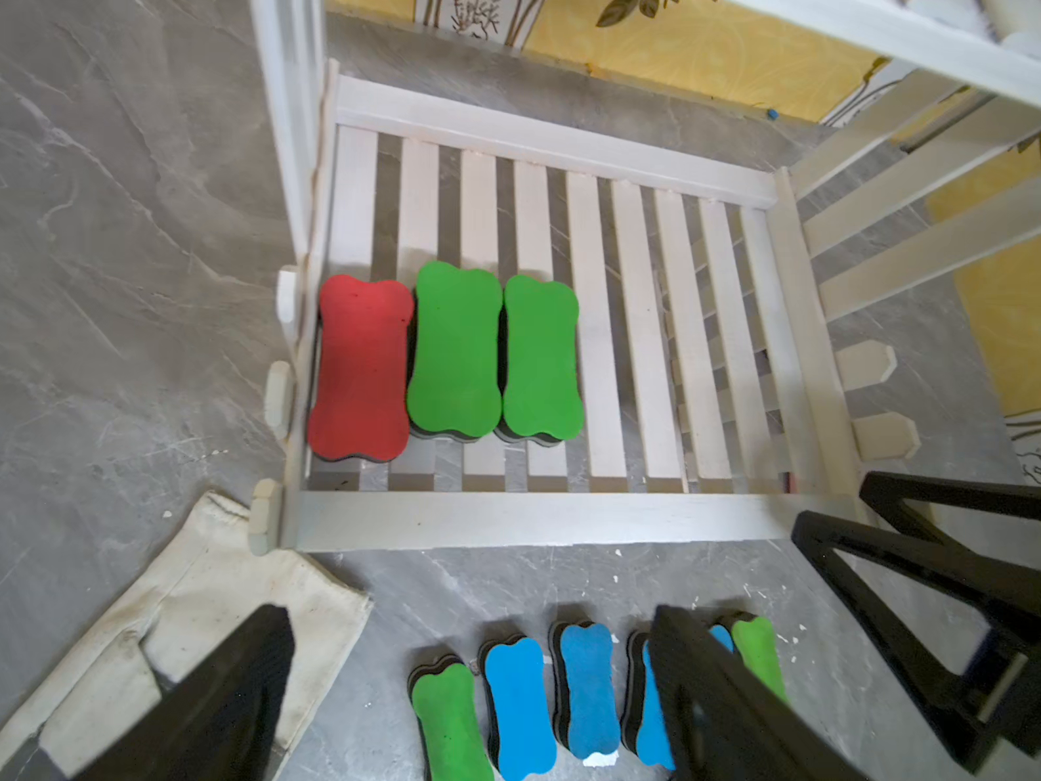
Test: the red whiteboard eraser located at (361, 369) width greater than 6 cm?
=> No
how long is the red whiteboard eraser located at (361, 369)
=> 6.6 cm
